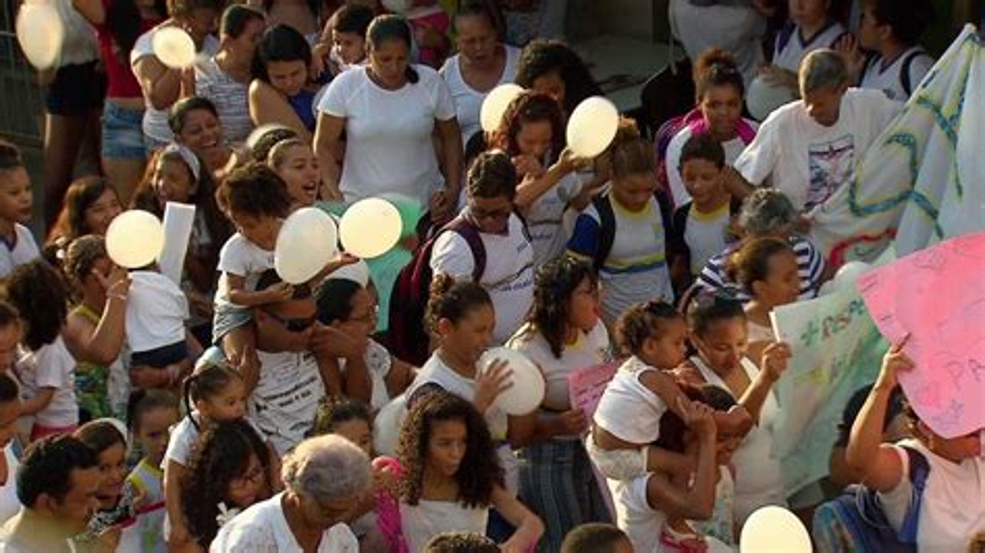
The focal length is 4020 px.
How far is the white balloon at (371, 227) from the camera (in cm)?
1254.6
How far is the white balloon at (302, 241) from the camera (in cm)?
1195.9
